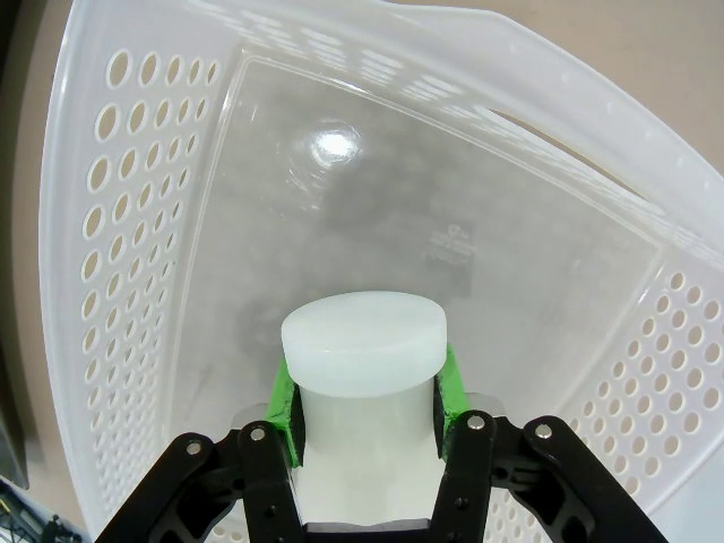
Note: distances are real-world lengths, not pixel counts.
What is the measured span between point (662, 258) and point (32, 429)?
15.47 inches

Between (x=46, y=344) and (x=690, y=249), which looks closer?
(x=46, y=344)

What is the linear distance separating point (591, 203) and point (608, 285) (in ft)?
0.13

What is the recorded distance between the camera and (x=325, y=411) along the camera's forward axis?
11.8cm

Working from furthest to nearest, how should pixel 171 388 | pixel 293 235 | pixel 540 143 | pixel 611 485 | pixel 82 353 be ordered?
pixel 171 388 → pixel 293 235 → pixel 540 143 → pixel 82 353 → pixel 611 485

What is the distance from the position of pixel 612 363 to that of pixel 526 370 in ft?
0.14

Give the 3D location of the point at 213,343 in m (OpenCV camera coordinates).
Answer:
(-0.065, 0.026, 0.167)

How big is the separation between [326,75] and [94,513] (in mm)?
194

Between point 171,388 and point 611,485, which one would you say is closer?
point 611,485

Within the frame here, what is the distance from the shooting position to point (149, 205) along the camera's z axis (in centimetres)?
11.0

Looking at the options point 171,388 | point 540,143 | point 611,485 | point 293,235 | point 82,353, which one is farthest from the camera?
point 171,388

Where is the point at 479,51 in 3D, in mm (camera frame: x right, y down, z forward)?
(18, -35, 54)

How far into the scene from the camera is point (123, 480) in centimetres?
15.3

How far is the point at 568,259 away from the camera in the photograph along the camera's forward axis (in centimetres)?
14.7

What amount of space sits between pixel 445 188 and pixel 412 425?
0.08 m

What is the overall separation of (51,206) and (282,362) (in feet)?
0.30

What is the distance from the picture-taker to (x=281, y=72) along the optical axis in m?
0.12

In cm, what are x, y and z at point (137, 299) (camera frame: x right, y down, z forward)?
(-7.7, 0.6, 12.4)

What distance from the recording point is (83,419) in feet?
0.34

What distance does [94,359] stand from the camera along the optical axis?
10.6 cm

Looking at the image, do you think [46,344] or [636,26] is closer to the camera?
[46,344]

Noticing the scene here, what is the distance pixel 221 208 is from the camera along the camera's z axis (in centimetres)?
14.0

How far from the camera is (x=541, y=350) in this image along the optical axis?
16.6cm
